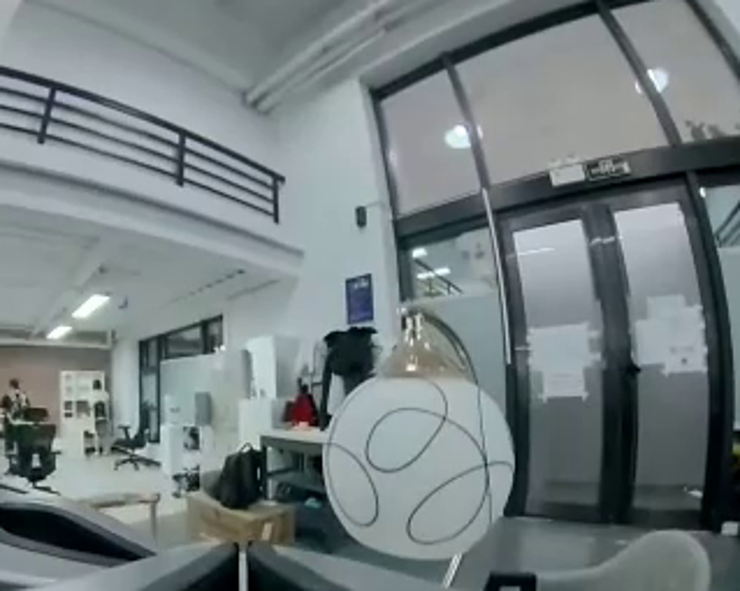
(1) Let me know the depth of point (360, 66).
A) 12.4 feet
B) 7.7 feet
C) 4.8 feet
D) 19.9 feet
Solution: A
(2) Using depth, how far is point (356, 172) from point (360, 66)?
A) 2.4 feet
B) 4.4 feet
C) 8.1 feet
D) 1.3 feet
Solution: B
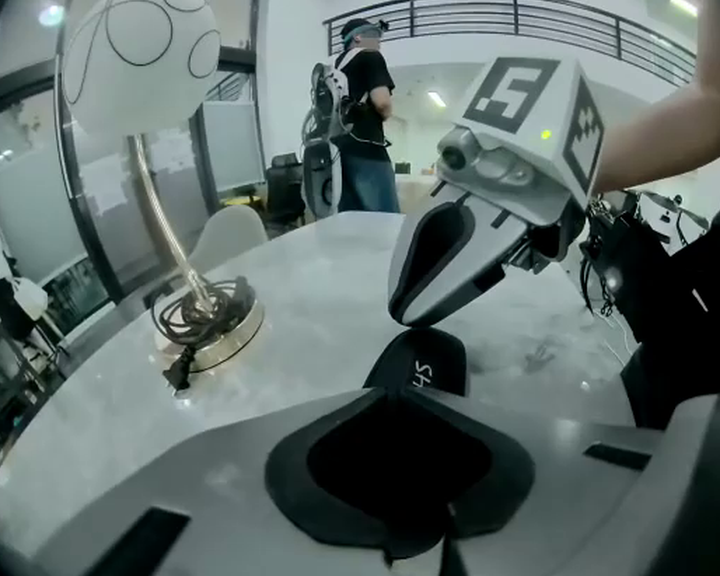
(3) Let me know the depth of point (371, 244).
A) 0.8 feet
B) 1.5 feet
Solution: B
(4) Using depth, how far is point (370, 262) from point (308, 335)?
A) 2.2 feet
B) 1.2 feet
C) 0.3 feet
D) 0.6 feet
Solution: D
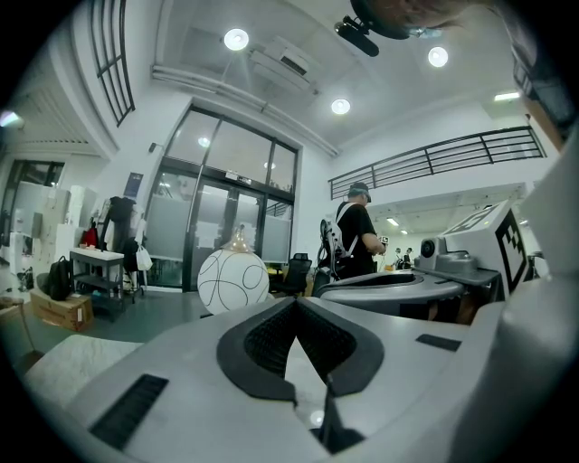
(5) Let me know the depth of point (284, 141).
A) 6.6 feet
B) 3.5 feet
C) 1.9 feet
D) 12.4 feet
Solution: D
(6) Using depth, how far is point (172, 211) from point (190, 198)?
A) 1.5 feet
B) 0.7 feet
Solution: A
